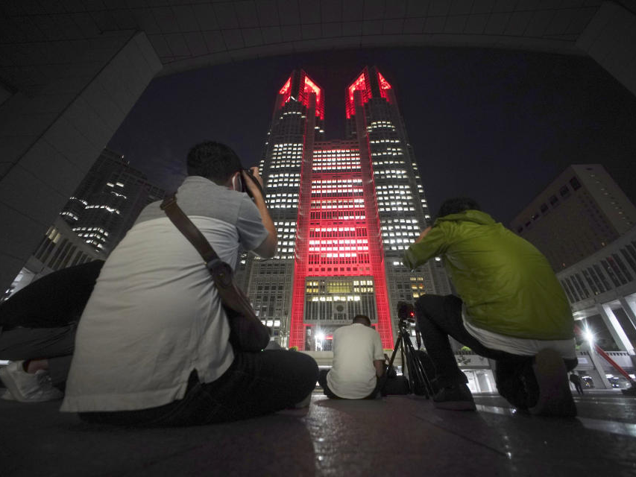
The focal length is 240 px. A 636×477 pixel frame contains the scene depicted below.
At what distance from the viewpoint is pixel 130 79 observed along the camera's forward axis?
14.5ft

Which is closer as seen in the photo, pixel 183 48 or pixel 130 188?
pixel 183 48

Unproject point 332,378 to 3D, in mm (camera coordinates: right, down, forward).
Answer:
(191, 1719, 2989)

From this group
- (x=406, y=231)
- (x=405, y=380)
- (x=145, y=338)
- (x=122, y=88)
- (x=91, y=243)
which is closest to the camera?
(x=145, y=338)

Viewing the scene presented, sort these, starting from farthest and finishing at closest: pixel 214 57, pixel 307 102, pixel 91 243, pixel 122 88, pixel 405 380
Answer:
pixel 307 102 > pixel 91 243 > pixel 214 57 > pixel 122 88 > pixel 405 380

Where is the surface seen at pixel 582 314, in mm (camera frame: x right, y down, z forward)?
(27043, 7694, 23679)

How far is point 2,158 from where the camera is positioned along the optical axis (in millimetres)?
3171

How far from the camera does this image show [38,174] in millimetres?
3245

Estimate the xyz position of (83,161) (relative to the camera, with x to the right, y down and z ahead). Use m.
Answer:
(-3.41, -1.13, 3.70)

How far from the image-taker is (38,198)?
3212mm

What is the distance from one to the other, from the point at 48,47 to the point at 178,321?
634 cm

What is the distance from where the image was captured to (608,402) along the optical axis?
5.78 feet

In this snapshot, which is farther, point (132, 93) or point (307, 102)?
point (307, 102)

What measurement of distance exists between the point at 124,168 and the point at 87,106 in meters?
63.9

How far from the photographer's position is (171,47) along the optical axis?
4733 millimetres

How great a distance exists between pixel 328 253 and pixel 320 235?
426cm

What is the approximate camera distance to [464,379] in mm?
1601

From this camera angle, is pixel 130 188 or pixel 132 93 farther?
pixel 130 188

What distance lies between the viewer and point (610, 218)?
3705 centimetres

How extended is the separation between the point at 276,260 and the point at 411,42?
3676 centimetres

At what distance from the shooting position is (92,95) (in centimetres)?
385

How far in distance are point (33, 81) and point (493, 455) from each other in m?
7.14

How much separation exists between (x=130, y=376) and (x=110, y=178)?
2672 inches
